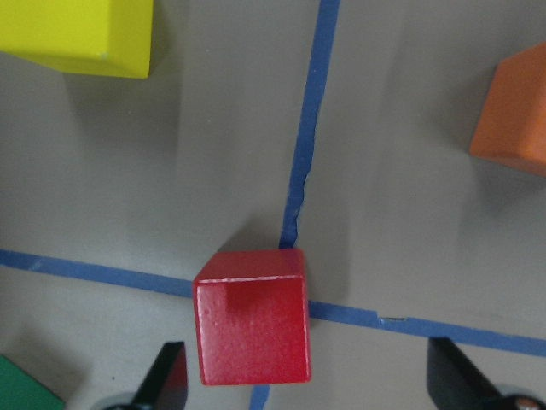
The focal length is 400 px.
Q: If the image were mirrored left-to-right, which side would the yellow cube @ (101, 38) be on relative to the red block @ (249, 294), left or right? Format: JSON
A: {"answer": "right"}
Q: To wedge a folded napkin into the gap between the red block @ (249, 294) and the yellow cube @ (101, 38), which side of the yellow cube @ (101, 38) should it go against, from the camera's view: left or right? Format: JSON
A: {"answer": "right"}
